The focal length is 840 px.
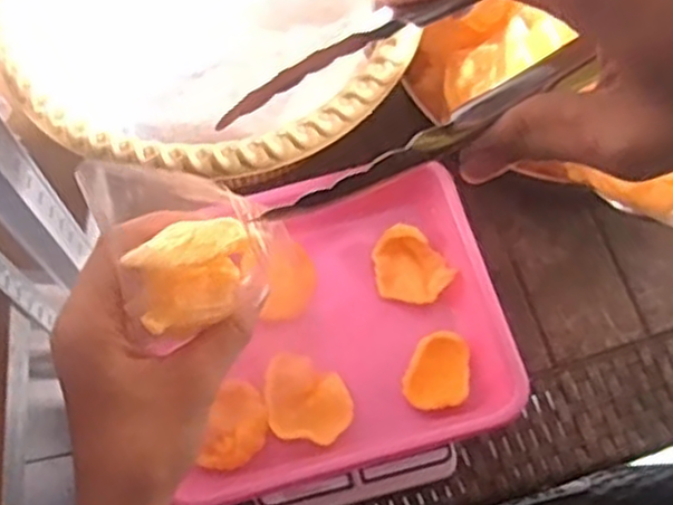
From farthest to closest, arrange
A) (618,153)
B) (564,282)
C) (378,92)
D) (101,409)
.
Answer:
(564,282) > (378,92) > (101,409) > (618,153)

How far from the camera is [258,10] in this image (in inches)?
23.10

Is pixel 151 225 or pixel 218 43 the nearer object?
pixel 151 225

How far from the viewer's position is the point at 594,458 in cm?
54.1

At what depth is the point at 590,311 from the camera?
57.6 centimetres

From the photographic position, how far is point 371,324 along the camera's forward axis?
0.529 meters

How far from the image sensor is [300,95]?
0.570m

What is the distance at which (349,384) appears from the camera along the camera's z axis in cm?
51.1

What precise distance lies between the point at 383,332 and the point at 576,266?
154mm

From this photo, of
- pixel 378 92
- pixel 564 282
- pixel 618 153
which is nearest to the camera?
pixel 618 153

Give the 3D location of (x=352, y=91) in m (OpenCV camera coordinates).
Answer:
(0.009, -0.094, 0.489)

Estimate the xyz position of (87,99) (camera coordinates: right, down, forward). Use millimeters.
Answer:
(-177, -108, 589)

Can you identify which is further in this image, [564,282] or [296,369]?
[564,282]

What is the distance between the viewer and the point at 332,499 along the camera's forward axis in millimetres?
518

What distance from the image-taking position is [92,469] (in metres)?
0.347

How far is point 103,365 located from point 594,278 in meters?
0.367

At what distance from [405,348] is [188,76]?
246 millimetres

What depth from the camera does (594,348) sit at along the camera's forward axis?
1.861 ft

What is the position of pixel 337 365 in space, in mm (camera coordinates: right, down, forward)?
(1, 70, 516)

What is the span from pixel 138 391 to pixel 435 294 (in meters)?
0.231

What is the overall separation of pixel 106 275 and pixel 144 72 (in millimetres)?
280

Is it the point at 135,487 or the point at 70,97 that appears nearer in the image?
the point at 135,487

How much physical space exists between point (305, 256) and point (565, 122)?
29.7 centimetres
